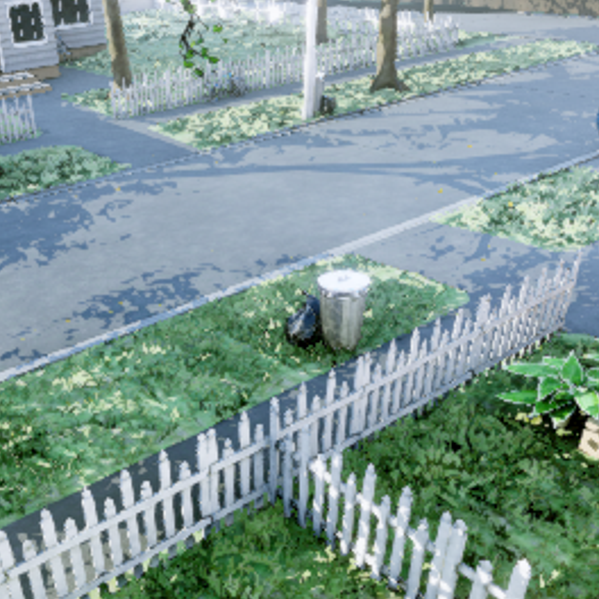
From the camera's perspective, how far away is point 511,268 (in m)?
12.6

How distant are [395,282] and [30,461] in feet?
21.9

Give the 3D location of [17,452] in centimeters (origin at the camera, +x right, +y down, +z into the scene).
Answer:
(-318, 171, 763)

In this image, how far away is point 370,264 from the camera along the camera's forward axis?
12896mm

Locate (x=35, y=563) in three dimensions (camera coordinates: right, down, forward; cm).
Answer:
(-207, 207, 522)

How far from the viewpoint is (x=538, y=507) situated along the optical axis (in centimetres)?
715

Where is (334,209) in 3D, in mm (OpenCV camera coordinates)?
(600, -1677, 15429)

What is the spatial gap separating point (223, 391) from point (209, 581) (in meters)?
3.24

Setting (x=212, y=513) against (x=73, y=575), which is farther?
(x=212, y=513)

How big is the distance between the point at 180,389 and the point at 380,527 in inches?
153

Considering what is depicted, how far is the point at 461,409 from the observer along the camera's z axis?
28.8ft

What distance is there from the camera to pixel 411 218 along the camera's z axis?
49.4 feet

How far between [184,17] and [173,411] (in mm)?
37361

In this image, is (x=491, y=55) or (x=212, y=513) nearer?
(x=212, y=513)

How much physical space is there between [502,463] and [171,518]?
3.60m

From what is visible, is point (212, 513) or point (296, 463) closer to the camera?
point (212, 513)

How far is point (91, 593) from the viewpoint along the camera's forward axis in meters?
5.93

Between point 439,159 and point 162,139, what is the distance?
7.19 meters

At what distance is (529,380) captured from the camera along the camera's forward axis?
30.9ft

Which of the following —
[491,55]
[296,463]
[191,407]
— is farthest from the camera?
[491,55]

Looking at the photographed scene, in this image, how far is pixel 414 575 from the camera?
5.81m

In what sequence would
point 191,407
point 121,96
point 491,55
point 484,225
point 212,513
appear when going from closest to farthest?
point 212,513 → point 191,407 → point 484,225 → point 121,96 → point 491,55

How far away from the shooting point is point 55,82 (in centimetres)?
2662
